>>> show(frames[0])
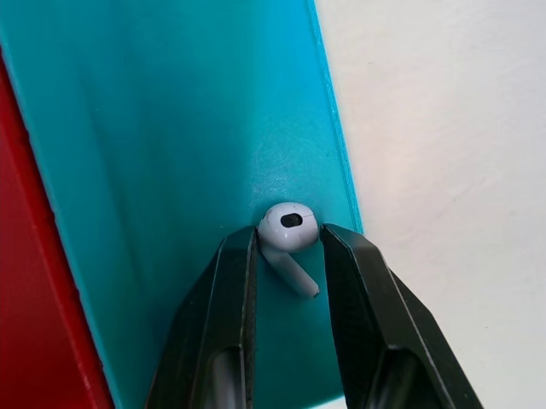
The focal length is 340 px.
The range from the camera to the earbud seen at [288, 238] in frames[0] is 9.1 cm.
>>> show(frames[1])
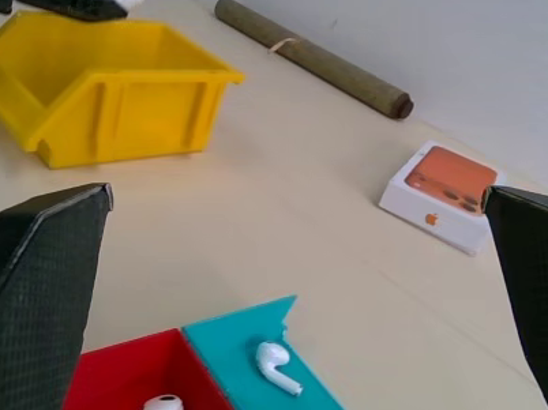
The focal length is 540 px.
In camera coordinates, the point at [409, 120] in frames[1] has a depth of 80.9 cm.
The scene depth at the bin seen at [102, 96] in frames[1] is 37.1 cm.
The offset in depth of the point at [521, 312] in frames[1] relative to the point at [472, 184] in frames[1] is -48.0 cm.
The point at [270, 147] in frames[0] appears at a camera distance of 10.9 cm.
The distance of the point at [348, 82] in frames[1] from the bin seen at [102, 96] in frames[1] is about 51.7 cm.
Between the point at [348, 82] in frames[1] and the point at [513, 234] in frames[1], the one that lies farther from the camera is the point at [348, 82] in frames[1].
